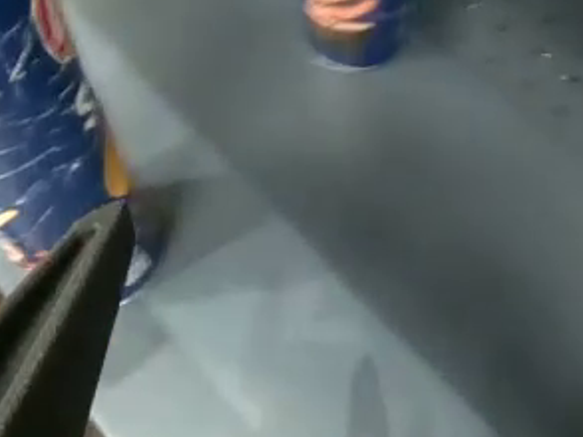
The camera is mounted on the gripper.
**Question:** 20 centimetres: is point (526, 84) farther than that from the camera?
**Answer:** yes

